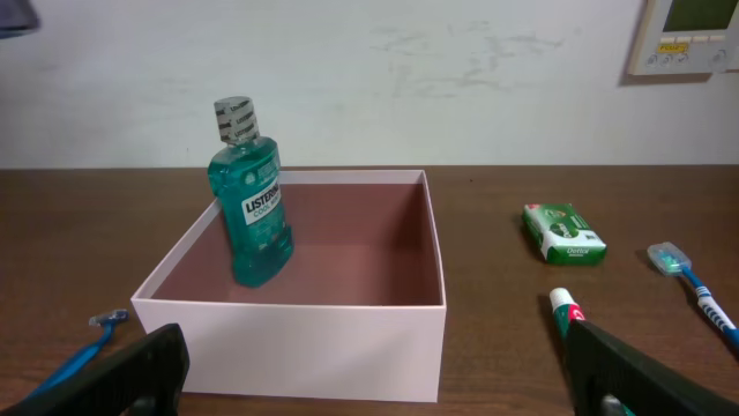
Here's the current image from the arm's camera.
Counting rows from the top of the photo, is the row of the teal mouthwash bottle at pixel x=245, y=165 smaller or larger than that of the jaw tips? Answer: smaller
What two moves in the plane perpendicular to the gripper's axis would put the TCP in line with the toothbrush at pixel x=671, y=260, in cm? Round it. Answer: right: 30 cm, down: 13 cm
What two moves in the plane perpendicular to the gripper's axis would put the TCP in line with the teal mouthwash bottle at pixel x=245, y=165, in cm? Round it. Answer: left: 10 cm, down: 3 cm
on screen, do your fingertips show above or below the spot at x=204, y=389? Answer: above
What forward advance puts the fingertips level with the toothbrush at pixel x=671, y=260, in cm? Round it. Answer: 24 cm
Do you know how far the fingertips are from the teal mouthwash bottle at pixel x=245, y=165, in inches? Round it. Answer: 10 in
